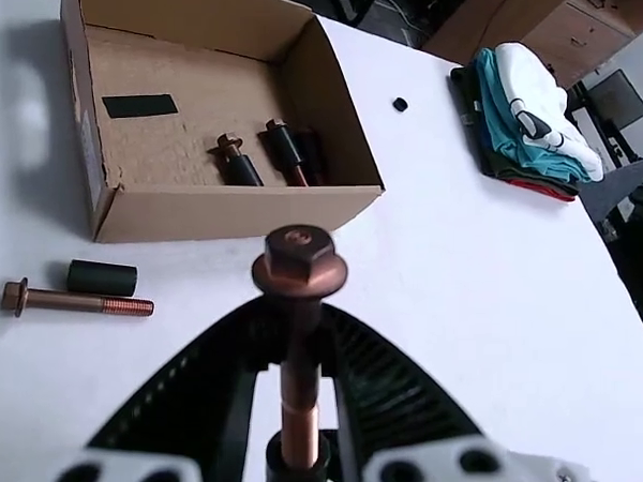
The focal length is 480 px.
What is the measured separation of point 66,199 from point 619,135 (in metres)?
3.260

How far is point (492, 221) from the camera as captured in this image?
0.532 metres

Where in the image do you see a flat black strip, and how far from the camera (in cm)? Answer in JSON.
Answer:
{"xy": [139, 106], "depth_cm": 34.6}

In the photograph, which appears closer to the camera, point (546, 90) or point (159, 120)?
point (159, 120)

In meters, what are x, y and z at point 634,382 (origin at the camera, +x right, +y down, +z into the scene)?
(0.341, 0.155, 0.530)

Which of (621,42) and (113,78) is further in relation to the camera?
(621,42)

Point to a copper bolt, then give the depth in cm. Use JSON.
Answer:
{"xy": [297, 270], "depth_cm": 10.7}

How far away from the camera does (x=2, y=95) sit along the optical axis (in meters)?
0.299

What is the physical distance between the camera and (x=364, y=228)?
0.418 m

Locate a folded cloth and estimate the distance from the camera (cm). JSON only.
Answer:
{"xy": [525, 106], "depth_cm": 56.2}

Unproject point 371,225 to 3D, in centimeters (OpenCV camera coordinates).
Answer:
(4.4, -1.4, 42.3)

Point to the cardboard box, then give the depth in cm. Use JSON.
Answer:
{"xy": [236, 211], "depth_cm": 30.7}

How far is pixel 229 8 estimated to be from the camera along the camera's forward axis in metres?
0.382

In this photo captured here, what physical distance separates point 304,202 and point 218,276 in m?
0.076

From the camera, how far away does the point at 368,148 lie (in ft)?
1.213

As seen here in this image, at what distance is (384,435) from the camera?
3.27 inches

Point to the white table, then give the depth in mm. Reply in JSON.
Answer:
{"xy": [483, 301], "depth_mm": 457}

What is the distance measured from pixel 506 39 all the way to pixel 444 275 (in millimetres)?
1832

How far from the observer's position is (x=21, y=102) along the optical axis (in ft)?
0.996

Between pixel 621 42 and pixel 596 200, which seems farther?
pixel 621 42

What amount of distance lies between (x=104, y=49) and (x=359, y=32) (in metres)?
0.317

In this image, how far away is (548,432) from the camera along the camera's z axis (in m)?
0.419
